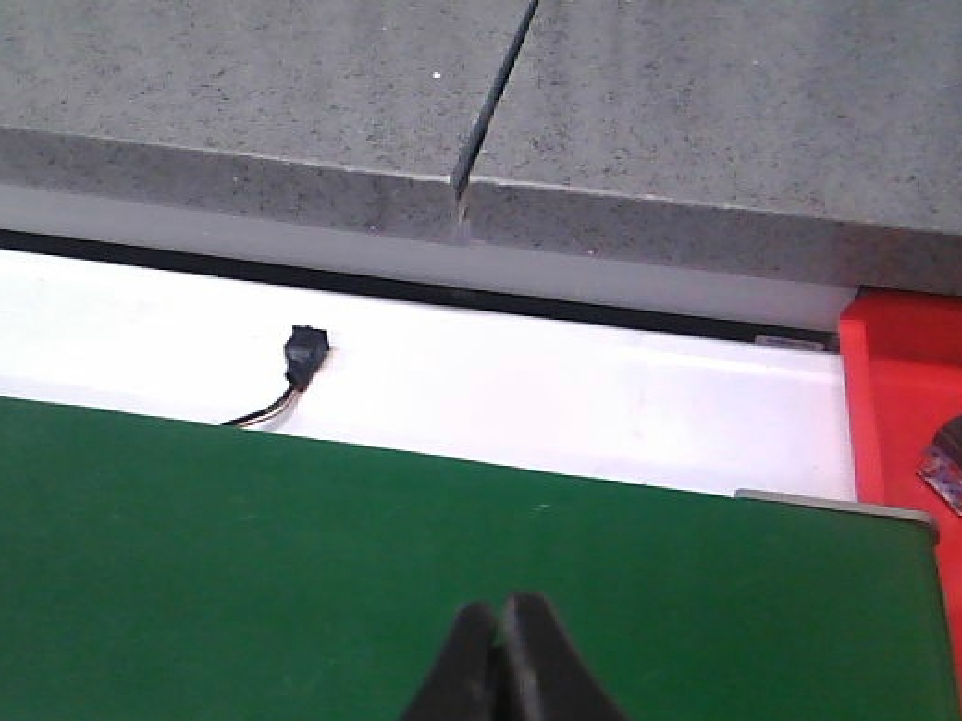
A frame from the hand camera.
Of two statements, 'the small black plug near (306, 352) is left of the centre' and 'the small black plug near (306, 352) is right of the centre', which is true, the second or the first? The first
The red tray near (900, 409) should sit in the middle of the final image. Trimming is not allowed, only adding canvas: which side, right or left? Right
